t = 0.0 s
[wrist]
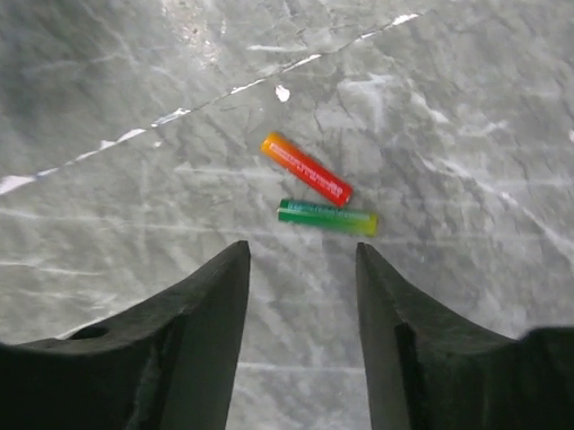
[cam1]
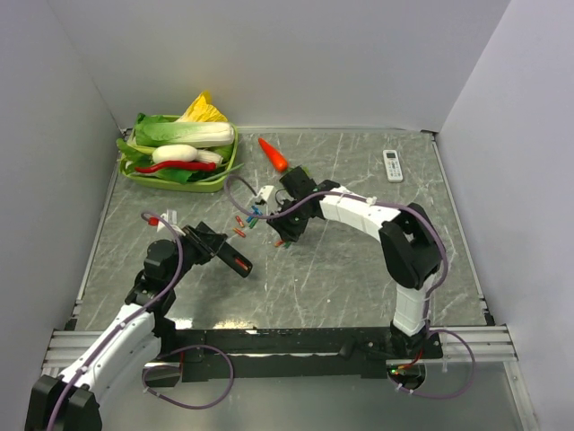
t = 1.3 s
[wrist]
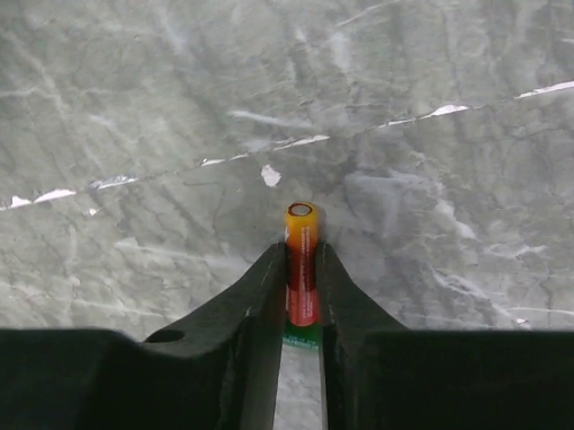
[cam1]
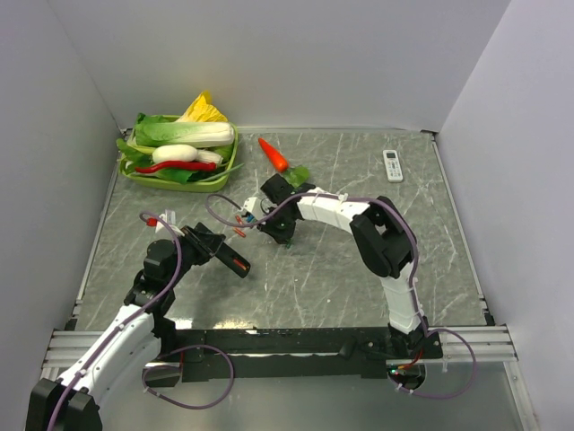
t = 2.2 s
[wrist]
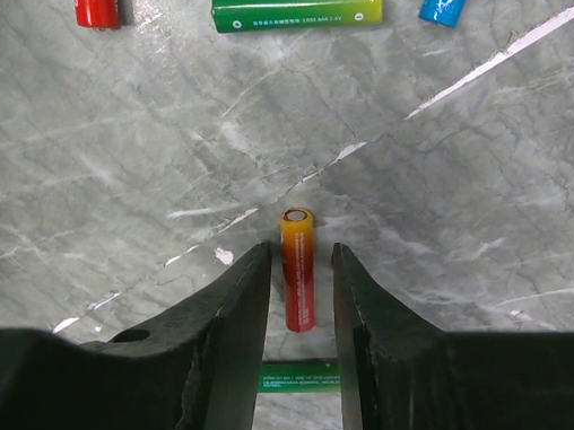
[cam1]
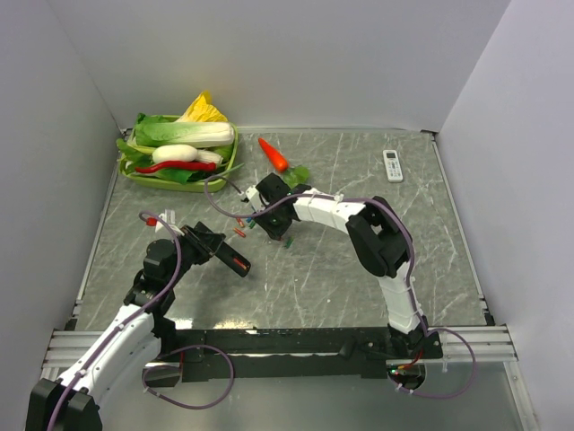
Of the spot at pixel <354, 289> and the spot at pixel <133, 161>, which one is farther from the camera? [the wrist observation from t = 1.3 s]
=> The spot at pixel <133, 161>.
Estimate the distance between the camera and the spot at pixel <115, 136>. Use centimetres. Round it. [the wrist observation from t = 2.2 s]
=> 14 cm.
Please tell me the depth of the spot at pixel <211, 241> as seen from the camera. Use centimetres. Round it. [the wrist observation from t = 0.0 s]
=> 22 cm.
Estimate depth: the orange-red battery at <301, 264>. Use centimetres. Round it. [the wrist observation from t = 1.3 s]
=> 15 cm.
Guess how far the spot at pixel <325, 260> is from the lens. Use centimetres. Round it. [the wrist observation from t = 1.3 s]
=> 12 cm.
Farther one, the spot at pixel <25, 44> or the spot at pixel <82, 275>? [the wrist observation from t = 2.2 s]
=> The spot at pixel <82, 275>.
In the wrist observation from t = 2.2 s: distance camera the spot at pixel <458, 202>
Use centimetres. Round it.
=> 14 cm.
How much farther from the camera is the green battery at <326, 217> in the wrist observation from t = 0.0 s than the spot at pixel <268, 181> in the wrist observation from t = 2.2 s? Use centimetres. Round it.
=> 6 cm.
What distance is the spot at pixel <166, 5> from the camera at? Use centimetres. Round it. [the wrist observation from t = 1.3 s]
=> 12 cm.
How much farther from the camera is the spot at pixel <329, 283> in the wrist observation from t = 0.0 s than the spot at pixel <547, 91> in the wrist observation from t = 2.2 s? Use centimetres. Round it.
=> 9 cm.
